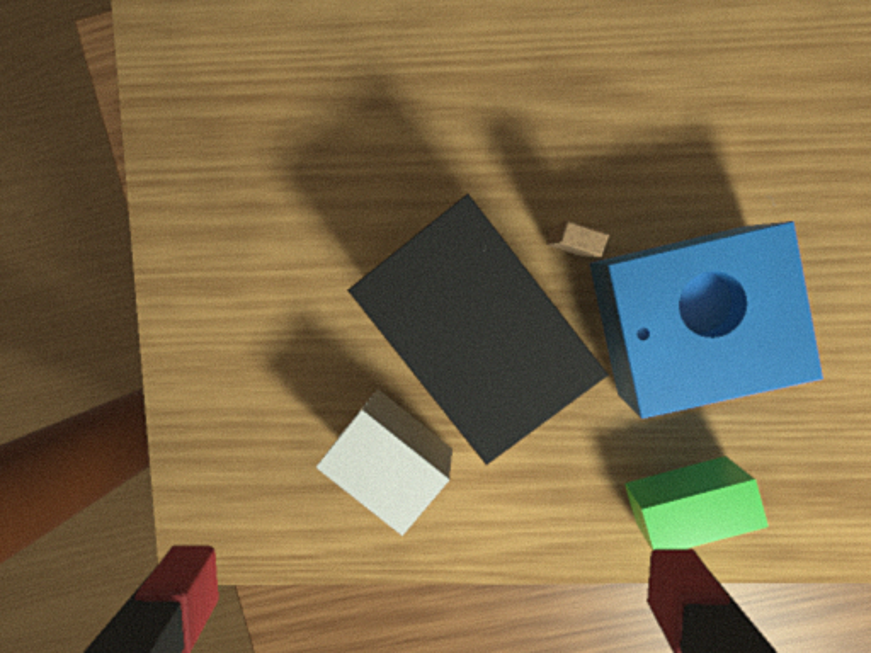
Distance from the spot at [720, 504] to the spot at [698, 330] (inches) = 3.2 inches
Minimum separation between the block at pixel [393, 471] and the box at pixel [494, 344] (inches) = 0.8 inches
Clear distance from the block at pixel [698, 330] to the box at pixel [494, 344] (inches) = 0.5 inches
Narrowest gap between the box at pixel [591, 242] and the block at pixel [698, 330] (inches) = 0.2 inches
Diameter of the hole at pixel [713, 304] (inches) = 1.2 inches
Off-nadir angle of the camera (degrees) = 7 degrees
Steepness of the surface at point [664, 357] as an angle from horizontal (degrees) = 0 degrees
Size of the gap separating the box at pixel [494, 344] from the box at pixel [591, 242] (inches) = 0.7 inches
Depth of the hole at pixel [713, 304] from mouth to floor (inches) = 0.7 inches
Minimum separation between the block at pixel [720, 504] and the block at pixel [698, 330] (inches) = 1.7 inches
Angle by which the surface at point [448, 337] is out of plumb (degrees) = 90 degrees
